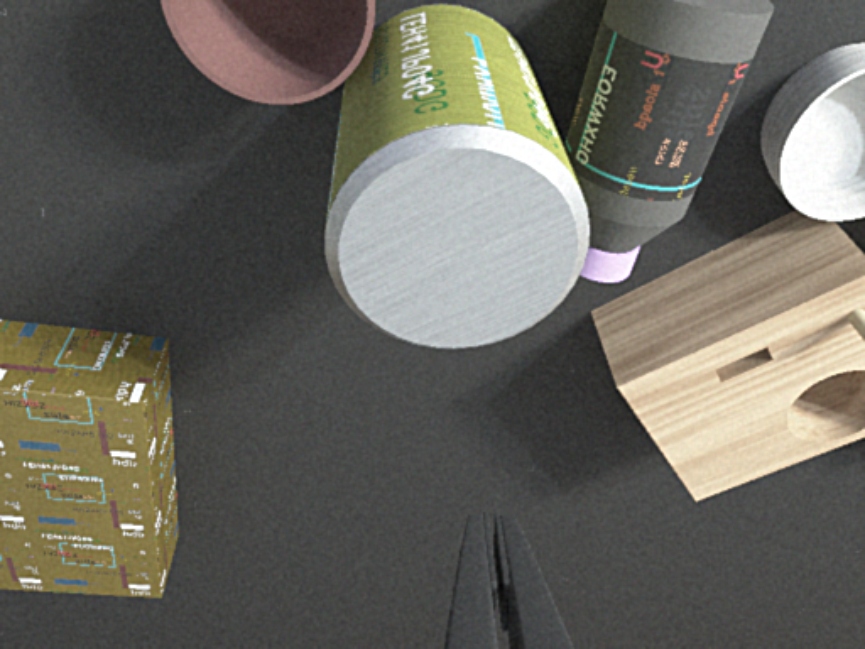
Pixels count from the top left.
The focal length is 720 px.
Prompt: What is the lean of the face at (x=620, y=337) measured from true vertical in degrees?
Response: 0

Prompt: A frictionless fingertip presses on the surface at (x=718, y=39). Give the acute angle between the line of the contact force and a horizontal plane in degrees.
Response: 84

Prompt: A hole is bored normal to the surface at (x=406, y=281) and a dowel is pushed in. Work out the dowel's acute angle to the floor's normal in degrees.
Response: 0

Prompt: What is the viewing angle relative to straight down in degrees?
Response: 40

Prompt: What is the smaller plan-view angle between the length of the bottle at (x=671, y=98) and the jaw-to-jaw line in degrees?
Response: 81

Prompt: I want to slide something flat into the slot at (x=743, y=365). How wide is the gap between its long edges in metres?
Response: 0.01

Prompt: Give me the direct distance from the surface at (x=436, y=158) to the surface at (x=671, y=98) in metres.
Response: 0.10

